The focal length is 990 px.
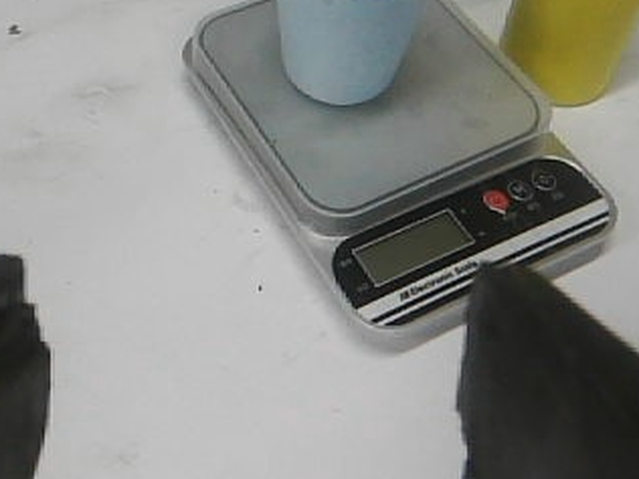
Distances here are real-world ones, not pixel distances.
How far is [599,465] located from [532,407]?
0.043ft

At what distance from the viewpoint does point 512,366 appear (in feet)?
0.350

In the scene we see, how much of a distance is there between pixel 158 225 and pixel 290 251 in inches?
2.55

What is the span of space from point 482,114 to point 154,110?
0.559 feet

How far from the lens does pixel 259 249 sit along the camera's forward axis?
475 mm

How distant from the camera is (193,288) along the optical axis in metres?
0.460

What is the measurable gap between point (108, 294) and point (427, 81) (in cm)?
18.8

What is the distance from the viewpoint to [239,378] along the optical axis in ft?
1.431

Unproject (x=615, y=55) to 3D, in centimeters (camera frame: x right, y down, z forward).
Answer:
(15.5, -9.7, 52.3)

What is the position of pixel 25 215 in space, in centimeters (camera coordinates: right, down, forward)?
(-14.2, -1.1, 47.4)

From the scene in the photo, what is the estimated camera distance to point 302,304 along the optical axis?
46.0 centimetres

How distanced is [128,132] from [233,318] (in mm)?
122

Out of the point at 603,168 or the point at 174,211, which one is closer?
the point at 174,211

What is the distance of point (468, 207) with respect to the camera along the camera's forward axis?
47.2 centimetres

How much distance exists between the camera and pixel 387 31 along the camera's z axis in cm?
43.3

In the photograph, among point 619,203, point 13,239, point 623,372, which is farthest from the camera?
point 619,203

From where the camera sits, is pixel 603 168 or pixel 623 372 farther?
pixel 603 168

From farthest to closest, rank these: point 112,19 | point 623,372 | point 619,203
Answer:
point 112,19
point 619,203
point 623,372

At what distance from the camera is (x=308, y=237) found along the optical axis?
45.9cm

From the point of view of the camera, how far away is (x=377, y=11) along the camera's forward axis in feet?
1.373

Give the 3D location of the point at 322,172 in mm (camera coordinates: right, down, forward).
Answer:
(1, -31, 458)

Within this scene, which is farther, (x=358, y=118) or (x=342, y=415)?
(x=358, y=118)

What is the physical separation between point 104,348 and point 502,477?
0.349 meters
